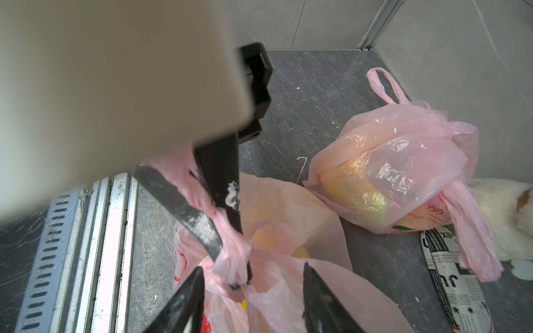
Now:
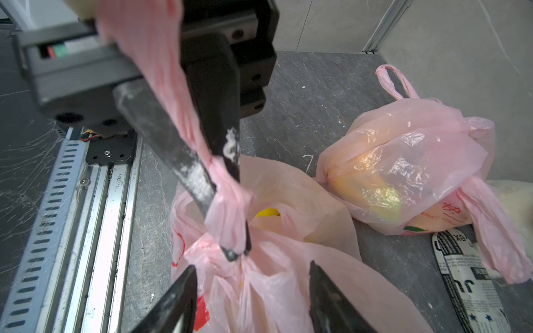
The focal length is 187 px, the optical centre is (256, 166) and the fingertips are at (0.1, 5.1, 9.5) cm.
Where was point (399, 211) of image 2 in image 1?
[385, 214]
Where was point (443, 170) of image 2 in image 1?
[425, 175]
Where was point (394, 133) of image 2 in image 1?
[381, 139]
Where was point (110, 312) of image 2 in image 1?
[117, 313]
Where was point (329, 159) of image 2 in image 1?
[321, 163]
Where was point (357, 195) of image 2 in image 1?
[347, 198]
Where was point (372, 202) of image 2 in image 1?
[360, 206]
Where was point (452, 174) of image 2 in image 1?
[433, 179]
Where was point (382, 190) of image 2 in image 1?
[369, 194]
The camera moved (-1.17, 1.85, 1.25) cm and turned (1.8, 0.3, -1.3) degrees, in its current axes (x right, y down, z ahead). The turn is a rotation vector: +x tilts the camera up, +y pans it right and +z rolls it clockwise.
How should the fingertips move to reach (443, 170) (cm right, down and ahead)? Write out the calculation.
Same point in image 1: (425, 175)
Lens distortion: small
Without the rotation = (425, 175) rotated by (-1.8, -0.3, 1.3) degrees = (423, 185)
Parallax in x = 423 − 443 = -20 px
Pixels from centre = 423 − 256 = 167 px
Depth = (focal length × move right − pixels from centre × move ahead) ÷ parallax = (187 × (-1.17) − 167 × 1.25) ÷ (-20) = (-218.79 − 208.75) ÷ (-20) = -427.54 ÷ (-20) = 21.4 cm
Right of the camera = (x − centre x) × depth ÷ focal length = (443 − 256) × 21.4 ÷ 187 = 21.4 cm
Down from the camera = (y − centre y) × depth ÷ focal length = (170 − 166) × 21.4 ÷ 187 = 0.5 cm
From the fingertips = (right, down, depth) − fingertips = (21.4, 0.5, 21.4) − (0.1, 5.1, 9.5) = (21.3, -4.6, 11.9) cm
Between the fingers? no
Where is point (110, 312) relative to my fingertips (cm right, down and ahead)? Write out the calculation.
Same point in image 1: (117, 313)
Lens distortion: small
Without the rotation = (117, 313) rotated by (-1.8, -0.3, 1.3) degrees = (108, 320)
Parallax in y = 320 − 312 = 8 px, too small to triangulate
Depth by eye ≈ 23.1 cm
Right of the camera ≈ -18.1 cm
Down from the camera ≈ 16.9 cm
From the fingertips = (right, down, depth) − fingertips = (-18.1, 16.9, 23.1) − (0.1, 5.1, 9.5) = (-18.2, 11.8, 13.6) cm
Between the fingers? no
